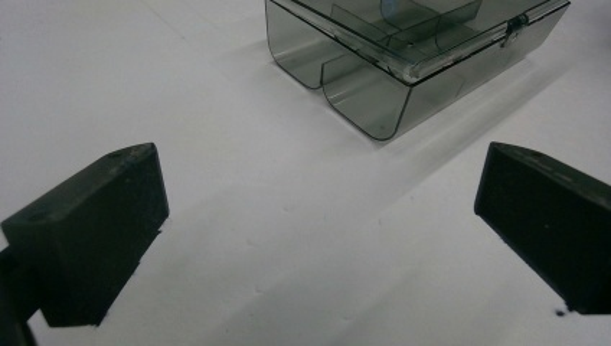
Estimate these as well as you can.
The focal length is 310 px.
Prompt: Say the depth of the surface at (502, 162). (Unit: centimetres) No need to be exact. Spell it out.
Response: seven centimetres

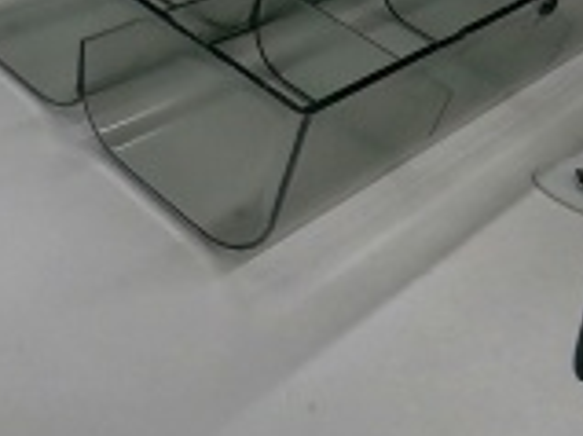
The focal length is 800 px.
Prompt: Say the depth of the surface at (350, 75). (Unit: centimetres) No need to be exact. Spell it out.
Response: twenty-four centimetres

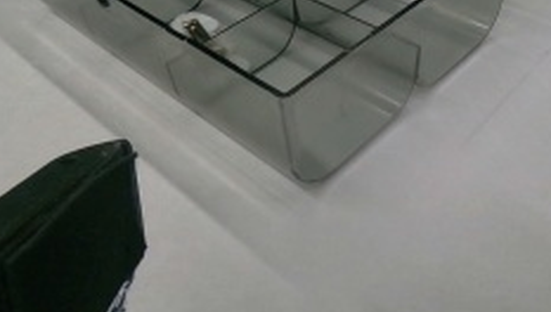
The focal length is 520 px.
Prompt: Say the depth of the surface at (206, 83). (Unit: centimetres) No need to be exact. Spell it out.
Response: sixteen centimetres

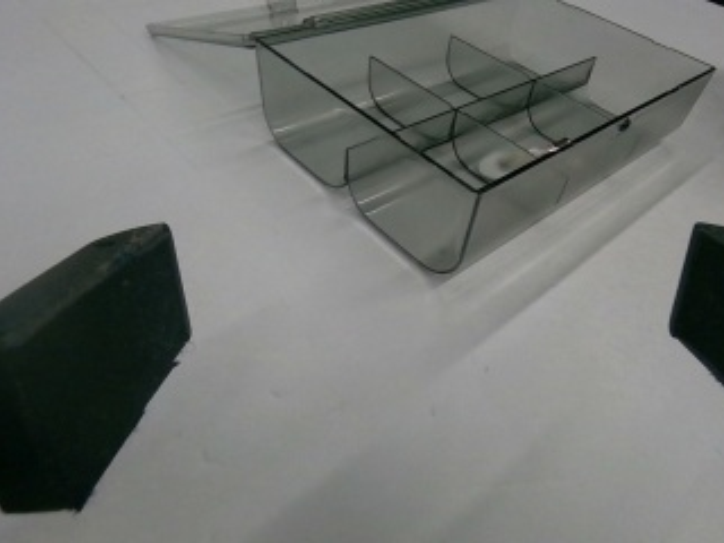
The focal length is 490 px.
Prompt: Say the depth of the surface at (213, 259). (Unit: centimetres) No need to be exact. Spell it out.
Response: eighteen centimetres

